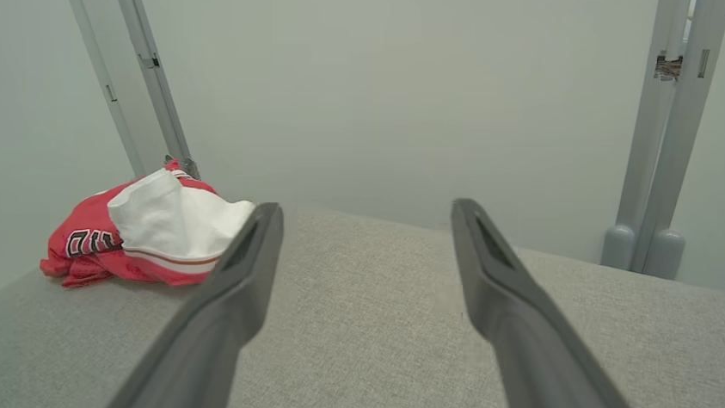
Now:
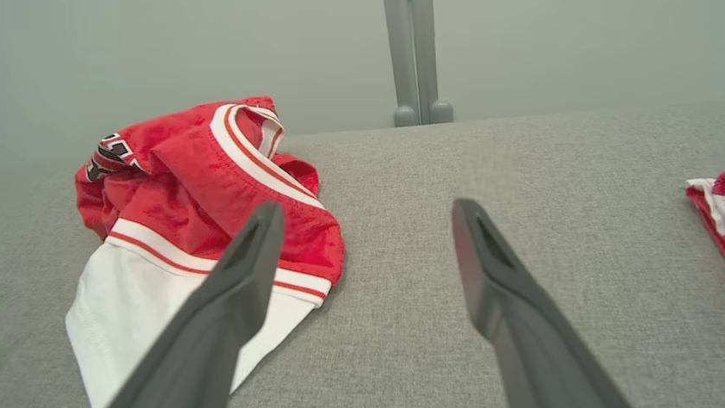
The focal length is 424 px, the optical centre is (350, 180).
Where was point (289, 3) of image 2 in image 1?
[523, 93]
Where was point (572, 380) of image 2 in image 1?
on the gripper
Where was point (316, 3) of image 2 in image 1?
[555, 98]
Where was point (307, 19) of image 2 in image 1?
[538, 112]
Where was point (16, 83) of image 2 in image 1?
[240, 106]
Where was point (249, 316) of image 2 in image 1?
on the gripper
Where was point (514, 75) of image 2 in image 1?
out of view
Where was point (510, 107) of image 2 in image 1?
out of view
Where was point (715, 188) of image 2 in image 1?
out of view
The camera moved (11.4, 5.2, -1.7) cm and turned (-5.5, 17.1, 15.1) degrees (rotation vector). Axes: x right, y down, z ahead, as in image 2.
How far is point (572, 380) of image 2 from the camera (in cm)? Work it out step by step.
In image 1: it moves with the camera, so can't triangulate
Depth ≈ 6.3 cm
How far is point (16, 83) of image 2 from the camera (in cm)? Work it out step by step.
In image 1: (240, 106)
Lens distortion: too large to triangulate
Depth ≈ 81.6 cm
